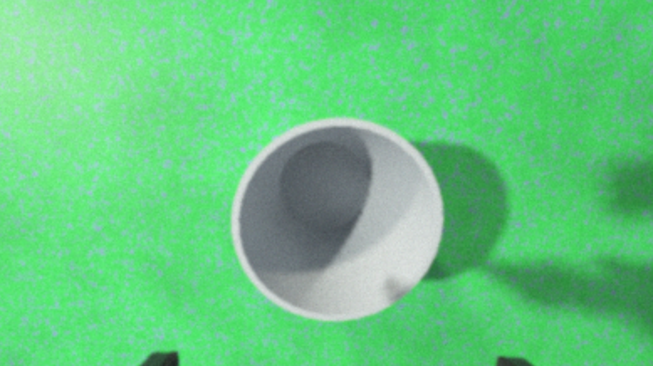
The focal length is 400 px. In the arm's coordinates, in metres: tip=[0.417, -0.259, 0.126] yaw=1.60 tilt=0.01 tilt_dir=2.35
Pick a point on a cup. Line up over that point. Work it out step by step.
Cup: at (336, 219)
Spot straight below the gripper: (312, 202)
Offset right in the picture ≈ 0.016 m
Offset up in the picture ≈ -0.011 m
Picture right, in the arm's axes = (cos(yaw), sin(yaw)) = (cos(1.60), sin(1.60)) = (-0.029, 1.000)
Picture up, in the arm's axes = (-sin(yaw), cos(yaw)) = (-1.000, -0.029)
Move = offset right × picture right + offset up × picture up = 0.016 × (-0.029, 1.000) + (-0.011) × (-1.000, -0.029) = (0.011, 0.016) m
New position = tip + move = (0.417, -0.259) + (0.011, 0.016) = (0.428, -0.243) m
Length of the move = √(0.011² + 0.016²) = 0.019 m
Already lined up (within 0.02 m)? 0.019 < 0.02, so yes
